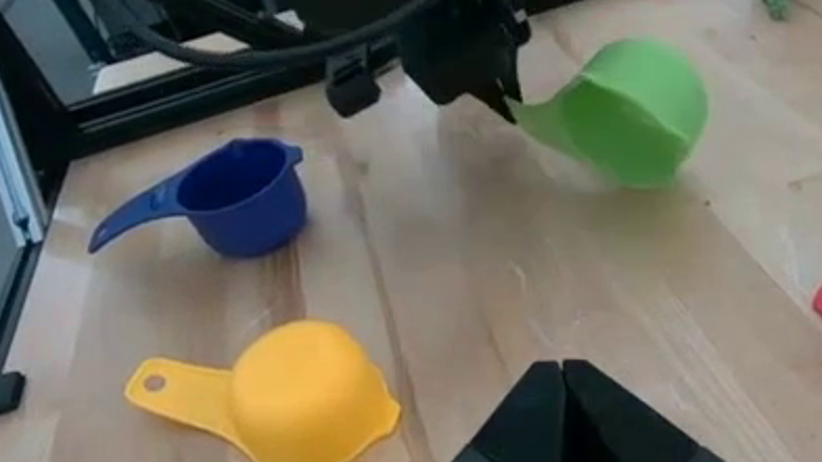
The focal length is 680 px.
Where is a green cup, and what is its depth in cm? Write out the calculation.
Position in the image: (624, 118)
Edges: (584, 160), (649, 40)
Apparent size = √((649 − 584)² + (160 − 40)²) = 136 px
True size ≈ 7.1 cm
Distance = focal length × true size / apparent size = 680 × 7.1 / 136 = 35.5 cm
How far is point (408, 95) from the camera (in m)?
0.536
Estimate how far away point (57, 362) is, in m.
0.391
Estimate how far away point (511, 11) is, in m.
0.381
